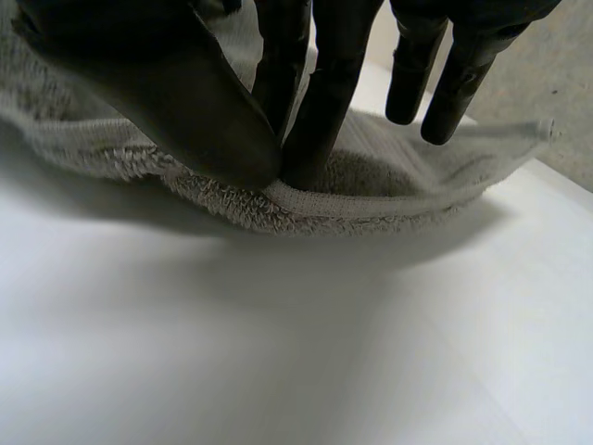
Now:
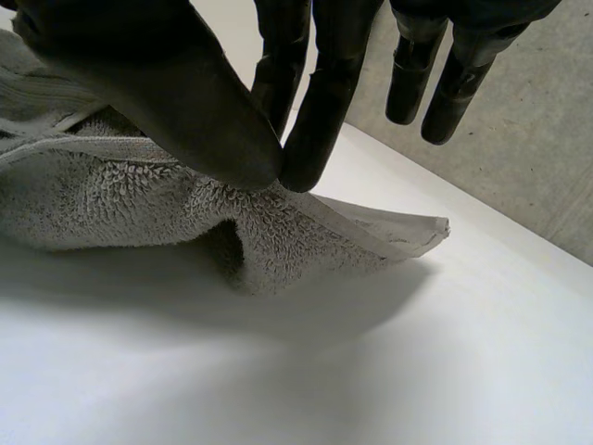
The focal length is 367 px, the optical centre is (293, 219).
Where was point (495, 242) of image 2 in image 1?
[581, 211]
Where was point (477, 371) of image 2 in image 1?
out of view
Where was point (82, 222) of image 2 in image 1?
hidden
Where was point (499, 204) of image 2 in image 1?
[579, 175]
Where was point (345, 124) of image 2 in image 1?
hidden
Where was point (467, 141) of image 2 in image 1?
[548, 101]
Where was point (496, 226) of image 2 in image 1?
[578, 197]
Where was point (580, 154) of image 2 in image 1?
out of view
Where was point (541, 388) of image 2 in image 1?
out of view
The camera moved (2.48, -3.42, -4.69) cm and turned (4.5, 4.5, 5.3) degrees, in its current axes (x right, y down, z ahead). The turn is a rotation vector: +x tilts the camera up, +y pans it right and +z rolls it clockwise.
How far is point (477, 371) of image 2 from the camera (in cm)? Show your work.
Match in image 1: out of view, so can't triangulate
Depth ≈ 23.3 cm
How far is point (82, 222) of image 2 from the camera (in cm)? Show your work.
Match in image 1: hidden, so can't triangulate
Depth ≈ 17.8 cm
